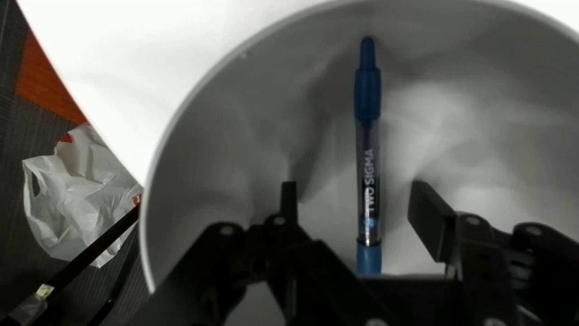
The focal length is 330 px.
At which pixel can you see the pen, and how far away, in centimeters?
(369, 135), 14.1 centimeters

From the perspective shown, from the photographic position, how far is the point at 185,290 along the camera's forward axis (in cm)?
8.8

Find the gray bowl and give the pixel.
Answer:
(204, 135)

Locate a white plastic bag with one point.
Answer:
(82, 190)

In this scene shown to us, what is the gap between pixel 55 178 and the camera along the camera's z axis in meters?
0.704

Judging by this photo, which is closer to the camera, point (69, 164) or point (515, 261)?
point (515, 261)

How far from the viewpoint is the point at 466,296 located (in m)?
0.077

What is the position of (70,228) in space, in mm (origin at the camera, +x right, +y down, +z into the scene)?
(-544, 158, 817)

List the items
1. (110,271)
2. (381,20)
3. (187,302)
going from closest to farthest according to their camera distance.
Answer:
(187,302) → (381,20) → (110,271)

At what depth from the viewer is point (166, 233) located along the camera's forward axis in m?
0.116

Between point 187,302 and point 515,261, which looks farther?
point 515,261

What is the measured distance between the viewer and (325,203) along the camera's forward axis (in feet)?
0.573

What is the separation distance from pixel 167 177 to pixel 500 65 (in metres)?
0.119

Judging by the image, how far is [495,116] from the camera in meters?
0.138

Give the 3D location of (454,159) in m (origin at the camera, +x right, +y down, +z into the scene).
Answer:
(0.078, -0.002, 0.160)

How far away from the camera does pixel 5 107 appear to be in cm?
99.8

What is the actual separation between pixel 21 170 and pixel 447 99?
1.308 m

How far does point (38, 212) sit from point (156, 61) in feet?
2.498

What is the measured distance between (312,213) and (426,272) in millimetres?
70

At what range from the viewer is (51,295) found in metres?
0.598
